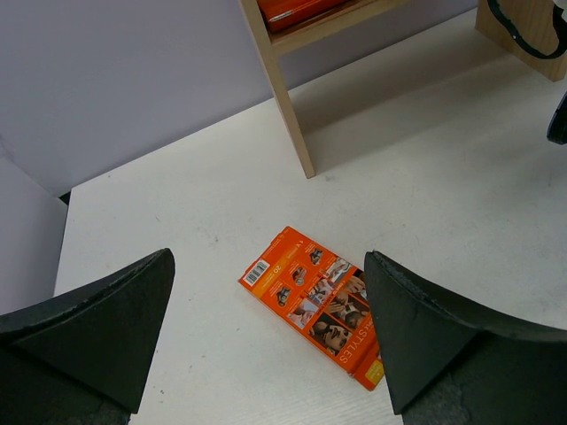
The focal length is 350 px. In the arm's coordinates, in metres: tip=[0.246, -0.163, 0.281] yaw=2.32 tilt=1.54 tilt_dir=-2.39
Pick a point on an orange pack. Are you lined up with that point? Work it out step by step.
Orange pack: pixel (312, 287)
Going straight down, the gripper lands at: (351, 388)
Error right in the picture ≈ -0.031 m
Error up in the picture ≈ 0.104 m
Picture right, in the arm's axes = (cos(yaw), sin(yaw)) = (cos(2.32), sin(2.32)) = (-0.681, 0.732)
Picture up, in the arm's axes = (-sin(yaw), cos(yaw)) = (-0.732, -0.681)
Move = error right × picture right + error up × picture up = -0.031 × (-0.681, 0.732) + 0.104 × (-0.732, -0.681) = (-0.055, -0.094) m
Target = tip + move = (0.246, -0.163) + (-0.055, -0.094) = (0.191, -0.257) m
Length of the move = √((-0.055)² + (-0.094)²) = 0.109 m
Lined up (within 0.02 m)? 0.109 ≥ 0.02, so no
